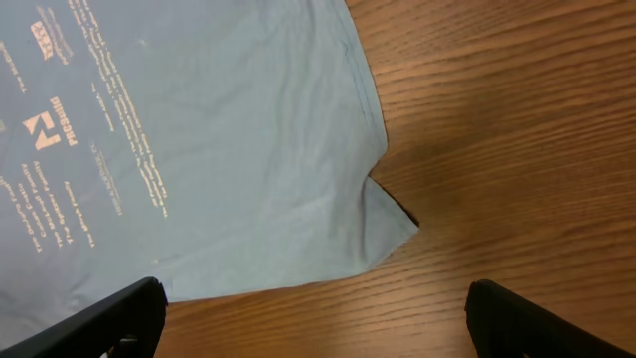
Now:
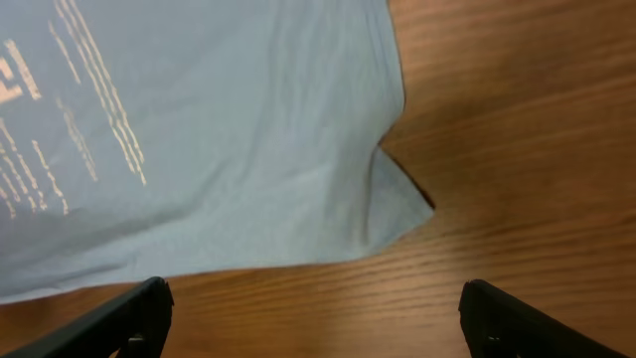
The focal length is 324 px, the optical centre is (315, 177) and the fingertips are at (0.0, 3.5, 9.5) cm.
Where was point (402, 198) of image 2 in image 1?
[392, 218]
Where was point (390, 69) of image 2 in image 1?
[374, 117]
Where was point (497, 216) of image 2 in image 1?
[467, 233]
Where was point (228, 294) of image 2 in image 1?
[238, 315]
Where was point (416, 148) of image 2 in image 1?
[399, 179]
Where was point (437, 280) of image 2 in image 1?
[422, 292]
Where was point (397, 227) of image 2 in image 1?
[389, 243]
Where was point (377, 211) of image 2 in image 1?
[371, 231]
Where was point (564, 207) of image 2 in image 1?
[518, 224]
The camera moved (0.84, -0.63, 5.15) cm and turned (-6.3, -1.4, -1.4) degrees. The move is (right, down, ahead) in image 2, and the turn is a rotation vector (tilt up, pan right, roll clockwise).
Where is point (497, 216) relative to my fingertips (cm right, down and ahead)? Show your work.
Same point in image 1: (467, 233)
Lens distortion: small
With the camera's turn undone = (467, 233) rotated by (6.3, 1.4, 1.4) degrees = (474, 201)
Parallax in x = 474 - 497 = -23 px
Pixels from centre = 474 - 315 = 159 px
Depth = (focal length × move right - pixels from centre × move ahead) / parallax = (324 × 0.84 - 159 × 5.15) / (-23) = (272.16 - 818.85) / (-23) = -546.69 / (-23) = 23.8 cm
Right of the camera = (x - centre x) × depth / focal length = (497 - 315) × 23.8 / 324 = 13.4 cm
Down from the camera = (y - centre y) × depth / focal length = (216 - 177) × 23.8 / 324 = 2.9 cm
Offset = (right, down, depth) - fingertips = (13.4, 2.9, 23.8) - (0.0, 3.5, 9.5) = (13.4, -0.6, 14.3) cm
Between the fingers? no
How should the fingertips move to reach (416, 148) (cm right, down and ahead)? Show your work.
Same point in image 1: (399, 179)
Lens distortion: small
With the camera's turn undone = (399, 179) rotated by (6.3, 1.4, 1.4) degrees = (408, 145)
Parallax in x = 408 - 416 = -8 px, too small to triangulate
Depth ≈ 23.0 cm
Right of the camera = (x - centre x) × depth / focal length = (416 - 315) × 23.0 / 324 = 7.2 cm
Down from the camera = (y - centre y) × depth / focal length = (148 - 177) × 23.0 / 324 = -2.1 cm
Offset = (right, down, depth) - fingertips = (7.2, -2.1, 23.0) - (0.0, 3.5, 9.5) = (7.2, -5.6, 13.5) cm
Between the fingers? no
